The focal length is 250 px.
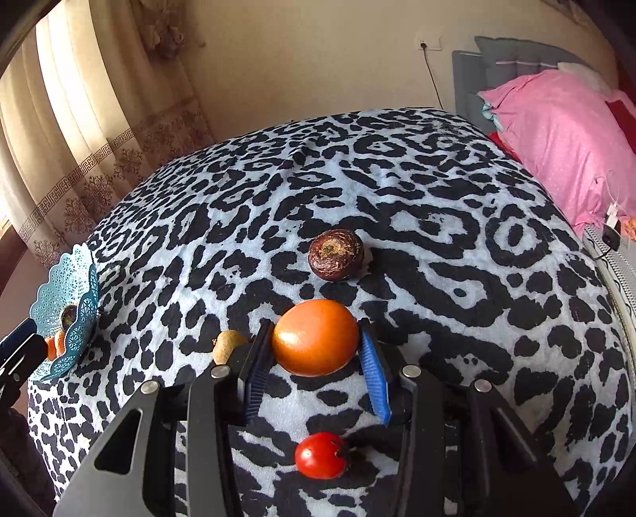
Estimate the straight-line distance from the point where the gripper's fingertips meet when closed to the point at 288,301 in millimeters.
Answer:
53

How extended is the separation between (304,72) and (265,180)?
4.555 feet

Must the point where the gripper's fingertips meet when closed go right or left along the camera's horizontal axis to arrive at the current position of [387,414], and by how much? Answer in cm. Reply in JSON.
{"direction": "right", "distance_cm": 2.2}

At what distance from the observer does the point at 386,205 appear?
0.703ft

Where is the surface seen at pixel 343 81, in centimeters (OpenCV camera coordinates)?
(17.2, -112.1, 121.0)

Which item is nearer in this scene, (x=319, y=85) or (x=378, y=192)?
(x=378, y=192)

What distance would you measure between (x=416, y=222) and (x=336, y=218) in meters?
0.07

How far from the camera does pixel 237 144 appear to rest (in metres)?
0.42

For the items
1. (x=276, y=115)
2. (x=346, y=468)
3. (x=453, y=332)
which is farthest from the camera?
(x=276, y=115)

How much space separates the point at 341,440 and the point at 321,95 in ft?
5.43

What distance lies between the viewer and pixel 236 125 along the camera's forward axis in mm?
1443

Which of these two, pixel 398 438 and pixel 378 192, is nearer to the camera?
pixel 398 438

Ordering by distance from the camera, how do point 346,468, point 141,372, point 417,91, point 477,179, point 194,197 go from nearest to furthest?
point 346,468 → point 141,372 → point 477,179 → point 194,197 → point 417,91

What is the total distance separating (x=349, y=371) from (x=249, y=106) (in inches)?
66.96

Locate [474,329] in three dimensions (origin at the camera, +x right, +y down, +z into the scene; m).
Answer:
(0.101, 0.043, 0.128)

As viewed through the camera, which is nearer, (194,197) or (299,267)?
(299,267)

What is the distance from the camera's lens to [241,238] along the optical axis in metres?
0.24

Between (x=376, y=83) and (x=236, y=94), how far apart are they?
902 millimetres

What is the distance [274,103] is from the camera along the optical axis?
1337mm

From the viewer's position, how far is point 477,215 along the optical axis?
184mm

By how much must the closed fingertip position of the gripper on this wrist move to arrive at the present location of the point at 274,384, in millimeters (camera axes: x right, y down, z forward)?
(-27, 41, 10)

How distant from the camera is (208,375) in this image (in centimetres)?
7.3

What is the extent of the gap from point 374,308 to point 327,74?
1570 mm

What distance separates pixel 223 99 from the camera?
1.29 m

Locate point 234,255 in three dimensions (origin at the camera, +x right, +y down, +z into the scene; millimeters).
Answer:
(-77, -7, 223)

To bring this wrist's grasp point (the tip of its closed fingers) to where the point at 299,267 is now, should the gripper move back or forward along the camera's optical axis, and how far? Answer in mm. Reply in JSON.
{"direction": "forward", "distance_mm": 65}

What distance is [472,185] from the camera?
8.17 inches
